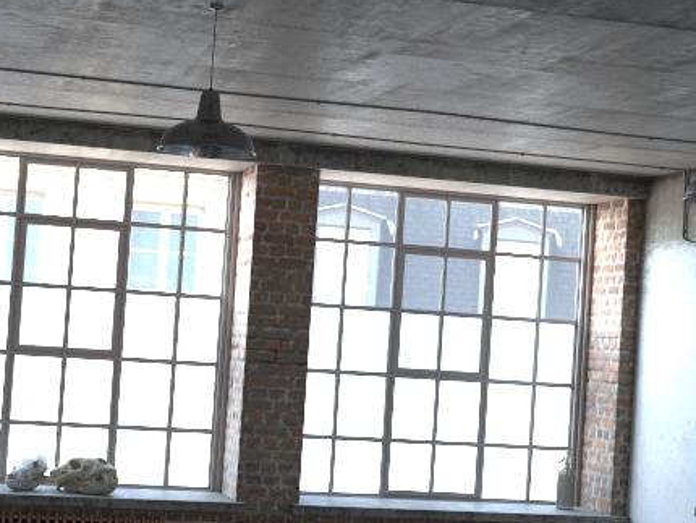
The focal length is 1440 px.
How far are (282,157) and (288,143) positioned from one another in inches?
5.5

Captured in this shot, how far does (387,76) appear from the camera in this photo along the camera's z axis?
8994 millimetres

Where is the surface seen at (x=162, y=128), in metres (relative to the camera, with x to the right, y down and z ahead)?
(-1.53, -1.10, 11.84)

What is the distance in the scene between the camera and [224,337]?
12817 millimetres

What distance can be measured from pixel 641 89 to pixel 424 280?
15.7ft

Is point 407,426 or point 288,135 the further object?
point 407,426

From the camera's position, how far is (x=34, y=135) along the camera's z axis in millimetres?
11647

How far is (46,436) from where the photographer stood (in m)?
12.4

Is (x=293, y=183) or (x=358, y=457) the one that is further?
(x=358, y=457)

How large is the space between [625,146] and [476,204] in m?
2.49

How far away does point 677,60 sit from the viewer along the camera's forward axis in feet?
26.3

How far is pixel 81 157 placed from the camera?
12541 millimetres

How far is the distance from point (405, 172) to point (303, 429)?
239 centimetres

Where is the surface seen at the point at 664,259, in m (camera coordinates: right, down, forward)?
(2.78, -0.01, 12.72)

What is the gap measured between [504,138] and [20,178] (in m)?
4.24

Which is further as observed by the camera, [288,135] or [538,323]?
[538,323]

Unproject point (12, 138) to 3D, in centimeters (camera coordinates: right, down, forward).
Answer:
(-273, -100, 1160)

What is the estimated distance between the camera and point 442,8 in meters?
7.13

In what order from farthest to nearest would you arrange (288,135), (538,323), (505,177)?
(538,323) > (505,177) > (288,135)

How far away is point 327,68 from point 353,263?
456 cm

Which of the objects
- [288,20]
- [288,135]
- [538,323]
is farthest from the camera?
[538,323]

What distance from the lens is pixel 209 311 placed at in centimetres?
1286

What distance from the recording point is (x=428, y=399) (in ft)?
43.9
